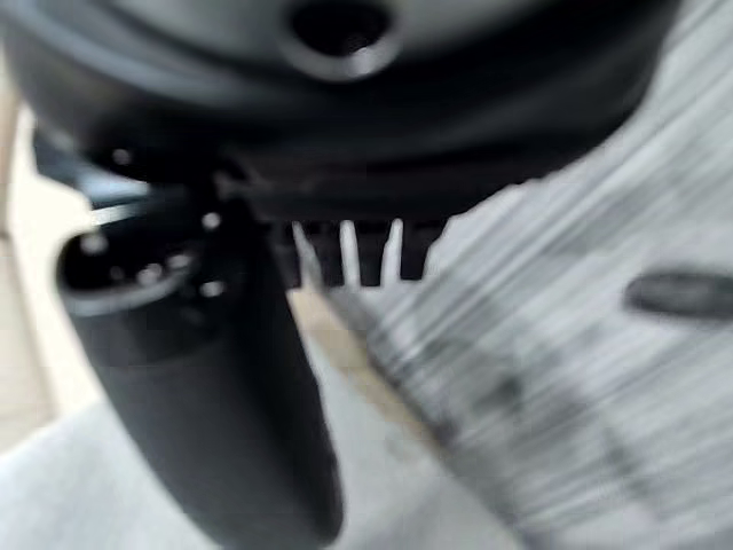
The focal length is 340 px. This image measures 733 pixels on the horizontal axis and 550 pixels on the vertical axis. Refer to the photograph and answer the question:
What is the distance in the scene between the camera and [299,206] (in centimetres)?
7.3

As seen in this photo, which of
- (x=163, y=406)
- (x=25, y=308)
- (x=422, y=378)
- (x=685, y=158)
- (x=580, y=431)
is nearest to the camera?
(x=163, y=406)

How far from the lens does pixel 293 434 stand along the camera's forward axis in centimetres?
8.1

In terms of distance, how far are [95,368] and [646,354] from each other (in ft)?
2.106

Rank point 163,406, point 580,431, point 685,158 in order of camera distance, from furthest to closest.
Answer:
point 580,431 → point 685,158 → point 163,406

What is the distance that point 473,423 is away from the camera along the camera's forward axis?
26.27 inches

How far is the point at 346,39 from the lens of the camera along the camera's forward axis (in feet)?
0.144

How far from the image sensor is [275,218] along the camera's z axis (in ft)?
0.252

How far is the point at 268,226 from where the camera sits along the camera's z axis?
0.080m

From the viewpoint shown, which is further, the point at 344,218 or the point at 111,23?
the point at 344,218

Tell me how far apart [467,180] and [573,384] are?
620mm

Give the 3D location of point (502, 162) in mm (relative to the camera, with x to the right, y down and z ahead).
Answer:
(24, -22, 61)

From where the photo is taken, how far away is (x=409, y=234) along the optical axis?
11.6 centimetres

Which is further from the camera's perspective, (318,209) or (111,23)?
(318,209)

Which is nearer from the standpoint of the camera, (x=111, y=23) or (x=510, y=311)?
(x=111, y=23)

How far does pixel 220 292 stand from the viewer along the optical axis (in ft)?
0.207

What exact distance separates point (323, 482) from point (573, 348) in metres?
0.585

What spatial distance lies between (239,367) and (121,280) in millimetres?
27

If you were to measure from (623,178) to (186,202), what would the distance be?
0.604 meters

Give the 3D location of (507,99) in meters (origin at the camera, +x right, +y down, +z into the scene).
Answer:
(0.021, -0.027, 0.050)

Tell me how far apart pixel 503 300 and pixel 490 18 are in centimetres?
62.6

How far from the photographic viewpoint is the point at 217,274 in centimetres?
6.3

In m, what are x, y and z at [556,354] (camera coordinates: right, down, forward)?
(0.319, 0.114, 0.575)
